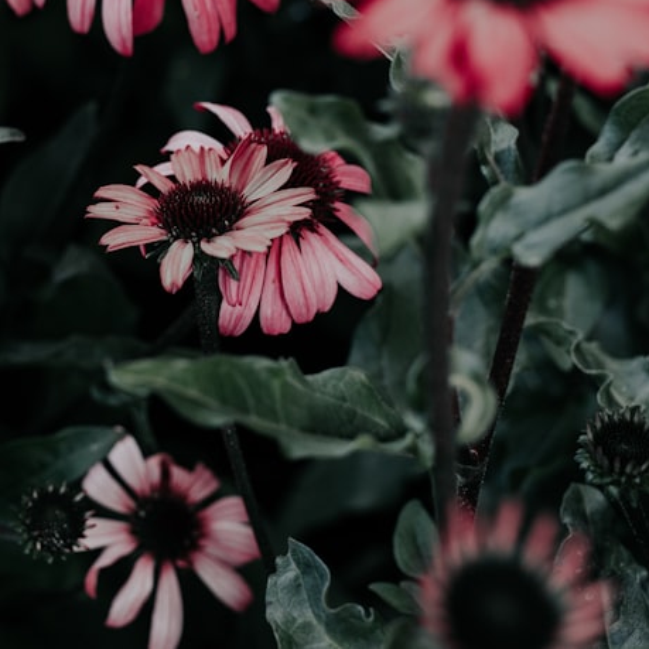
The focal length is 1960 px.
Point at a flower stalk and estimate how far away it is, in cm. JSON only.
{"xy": [229, 433], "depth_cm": 52.4}
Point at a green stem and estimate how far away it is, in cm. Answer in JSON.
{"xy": [440, 297], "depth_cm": 42.2}
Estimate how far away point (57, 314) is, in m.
0.685
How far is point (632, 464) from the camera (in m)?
0.522
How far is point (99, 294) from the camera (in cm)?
67.3
